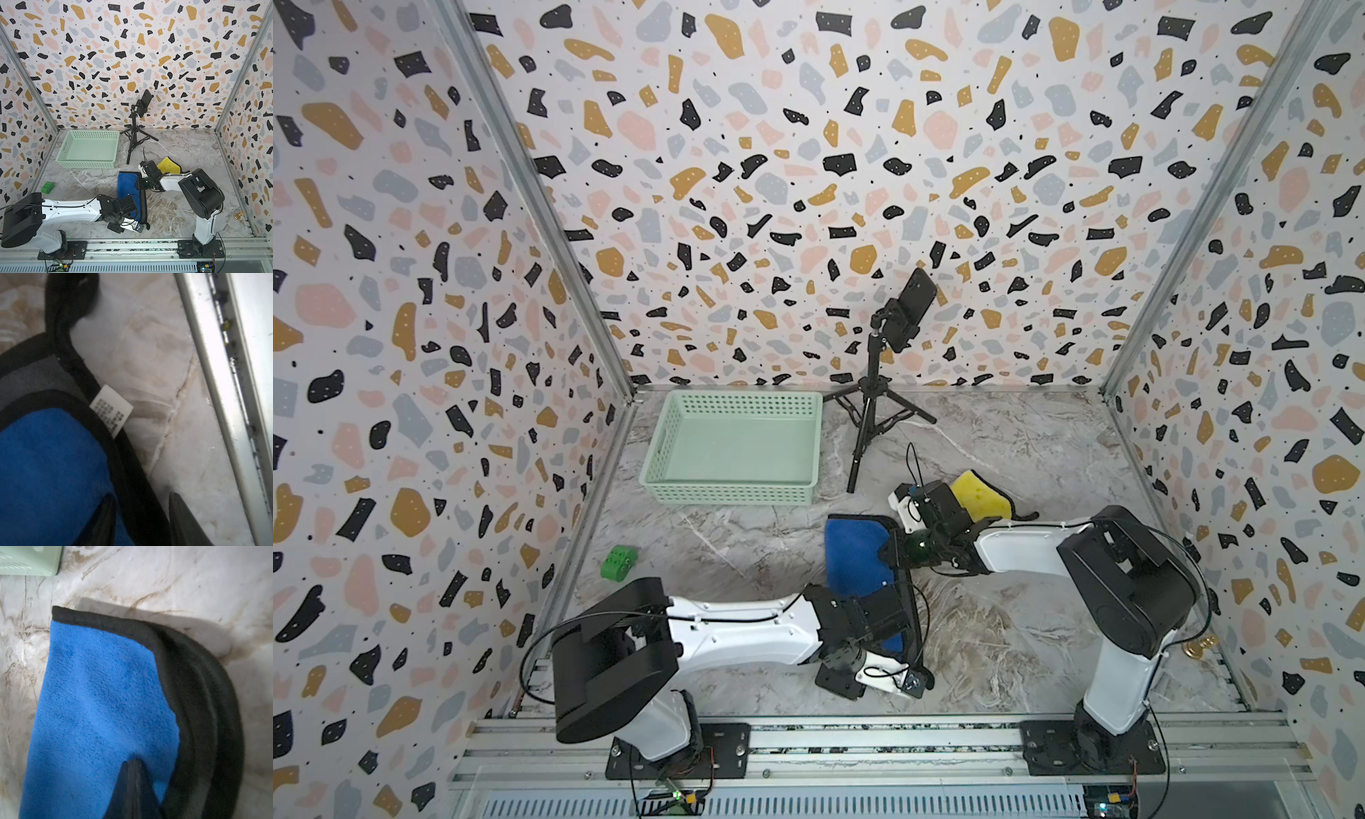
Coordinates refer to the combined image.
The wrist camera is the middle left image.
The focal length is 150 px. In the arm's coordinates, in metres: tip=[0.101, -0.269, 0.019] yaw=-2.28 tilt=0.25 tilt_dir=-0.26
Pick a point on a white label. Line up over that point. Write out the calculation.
White label: at (110, 408)
Where the gripper would land: (145, 490)
Gap right in the picture ≈ -0.019 m
Gap up in the picture ≈ 0.053 m
Picture right, in the arm's axes = (cos(yaw), sin(yaw)) = (cos(-2.28), sin(-2.28)) = (-0.651, -0.759)
Picture up, in the arm's axes = (-sin(yaw), cos(yaw)) = (0.759, -0.651)
Move = gap right * picture right + gap up * picture up = -0.019 * (-0.651, -0.759) + 0.053 * (0.759, -0.651) = (0.053, -0.020) m
Goal = tip + move = (0.101, -0.269) + (0.053, -0.020) = (0.154, -0.289) m
Distance to move = sqrt(0.053^2 + (-0.020)^2) = 0.057 m
Already lined up (within 0.02 m)? 0.057 >= 0.02, so no
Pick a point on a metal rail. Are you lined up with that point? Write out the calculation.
Metal rail: at (258, 390)
Where the gripper would land: (145, 490)
Gap right in the picture ≈ 0.061 m
Gap up in the picture ≈ 0.063 m
Picture right, in the arm's axes = (cos(yaw), sin(yaw)) = (cos(-2.28), sin(-2.28)) = (-0.651, -0.759)
Picture up, in the arm's axes = (-sin(yaw), cos(yaw)) = (0.759, -0.651)
Move = gap right * picture right + gap up * picture up = 0.061 * (-0.651, -0.759) + 0.063 * (0.759, -0.651) = (0.008, -0.087) m
Goal = tip + move = (0.101, -0.269) + (0.008, -0.087) = (0.109, -0.356) m
Distance to move = sqrt(0.008^2 + (-0.087)^2) = 0.087 m
Lined up (within 0.02 m)? 0.087 >= 0.02, so no
